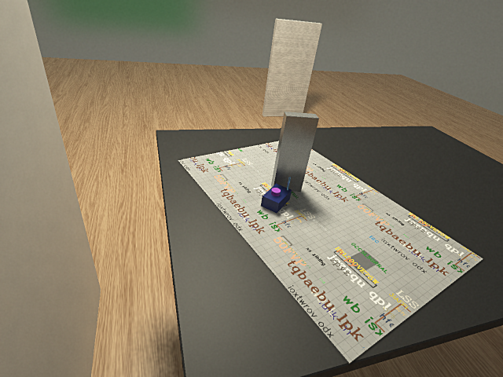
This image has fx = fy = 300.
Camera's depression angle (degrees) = 34
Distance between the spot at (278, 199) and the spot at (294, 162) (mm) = 98
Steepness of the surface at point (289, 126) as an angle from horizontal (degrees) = 90
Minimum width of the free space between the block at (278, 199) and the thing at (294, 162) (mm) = 9
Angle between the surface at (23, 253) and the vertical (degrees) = 0
